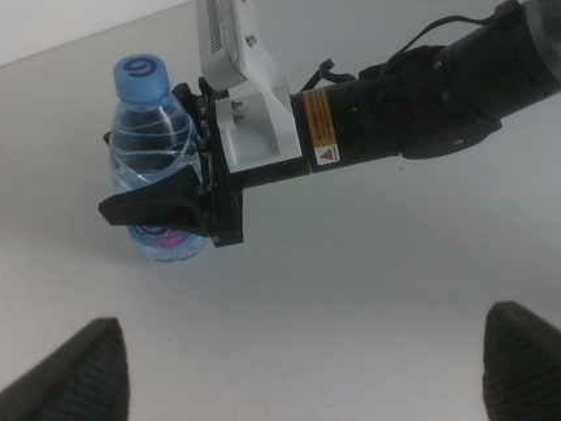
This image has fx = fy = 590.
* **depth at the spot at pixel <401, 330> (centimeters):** 45
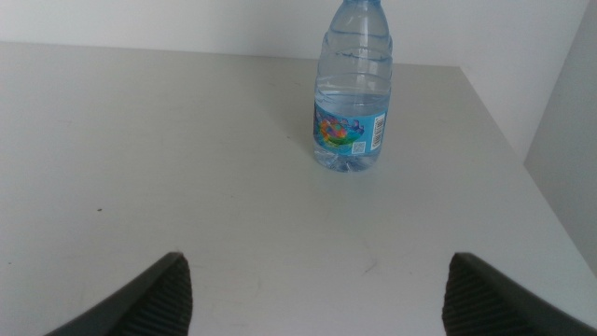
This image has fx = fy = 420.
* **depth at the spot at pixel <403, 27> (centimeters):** 58
